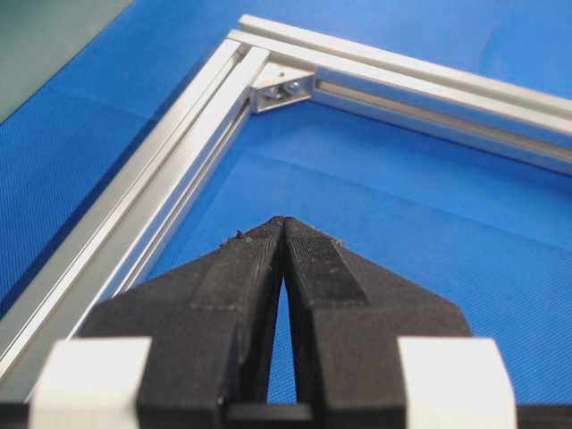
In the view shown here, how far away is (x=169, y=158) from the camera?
282 mm

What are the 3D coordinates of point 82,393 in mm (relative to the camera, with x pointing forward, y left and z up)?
(66, 22, -21)

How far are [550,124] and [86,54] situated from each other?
11.31 inches

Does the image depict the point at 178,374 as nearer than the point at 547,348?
Yes

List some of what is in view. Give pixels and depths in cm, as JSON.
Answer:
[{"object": "silver corner bracket", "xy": [283, 87], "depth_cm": 33.2}]

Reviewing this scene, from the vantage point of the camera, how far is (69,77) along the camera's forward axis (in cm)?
35.7

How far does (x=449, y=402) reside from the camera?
64 mm

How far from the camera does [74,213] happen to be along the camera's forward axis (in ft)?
0.947

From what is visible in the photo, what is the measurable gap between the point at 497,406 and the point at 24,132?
31.7 cm

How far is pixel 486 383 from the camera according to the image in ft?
0.216

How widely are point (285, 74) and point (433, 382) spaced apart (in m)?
0.286

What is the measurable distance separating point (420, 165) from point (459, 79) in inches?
2.20

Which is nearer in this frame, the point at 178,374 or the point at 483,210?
the point at 178,374

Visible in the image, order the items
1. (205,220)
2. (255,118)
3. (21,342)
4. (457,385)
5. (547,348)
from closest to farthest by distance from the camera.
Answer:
1. (457,385)
2. (21,342)
3. (547,348)
4. (205,220)
5. (255,118)

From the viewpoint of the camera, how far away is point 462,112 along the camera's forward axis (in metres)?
0.322

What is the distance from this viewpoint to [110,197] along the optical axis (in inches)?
10.24

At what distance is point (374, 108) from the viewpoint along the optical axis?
0.337 m

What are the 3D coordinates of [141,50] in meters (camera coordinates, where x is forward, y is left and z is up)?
(0.378, 0.089, 0.107)
